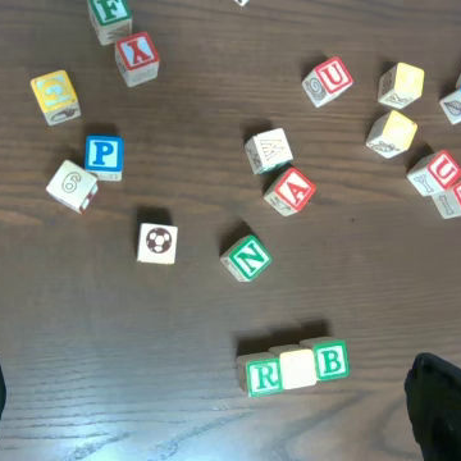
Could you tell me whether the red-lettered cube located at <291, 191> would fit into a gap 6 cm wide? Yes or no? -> yes
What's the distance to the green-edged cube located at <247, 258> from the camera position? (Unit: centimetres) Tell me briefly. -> The range from the camera to the green-edged cube located at <247, 258> is 35 cm.
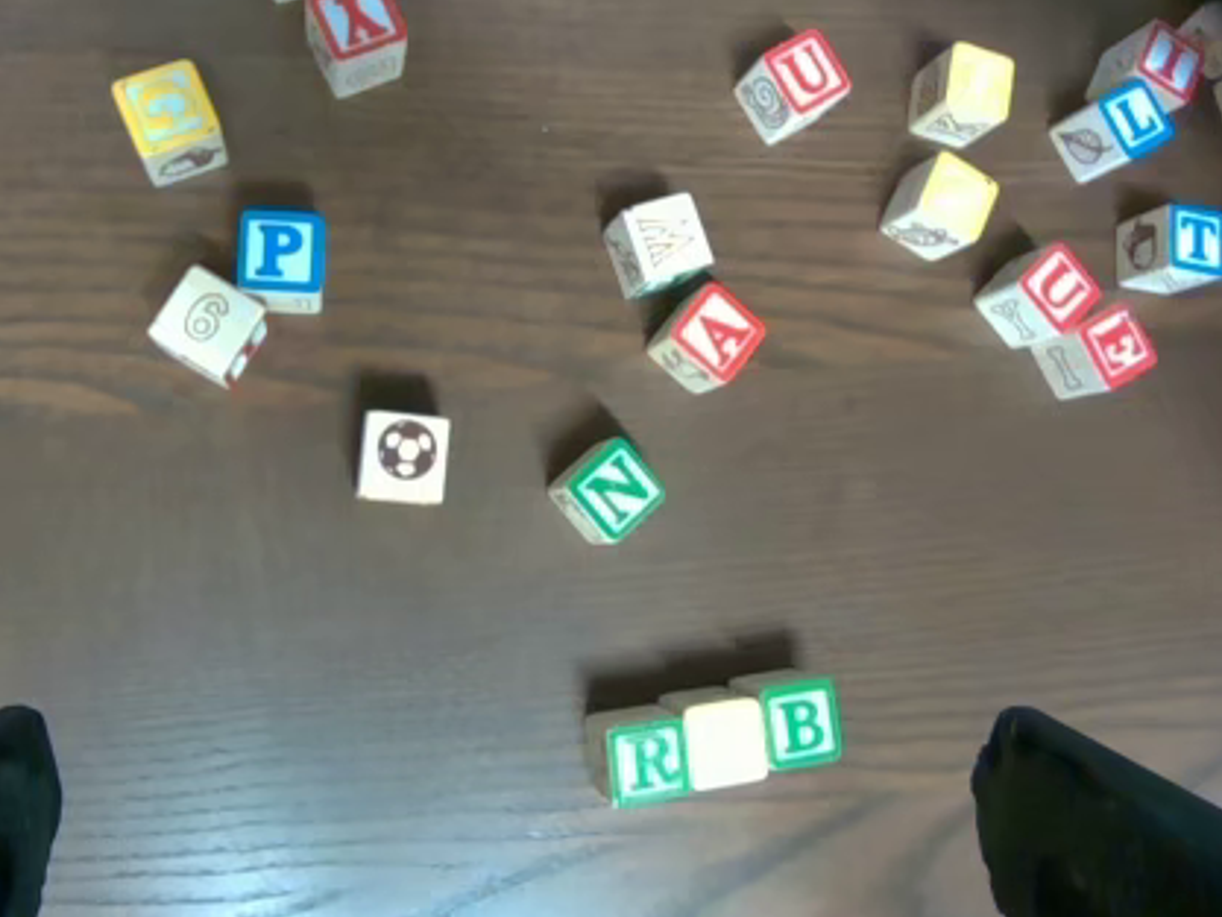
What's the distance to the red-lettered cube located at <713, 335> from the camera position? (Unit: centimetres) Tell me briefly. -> The range from the camera to the red-lettered cube located at <713, 335> is 37 cm.
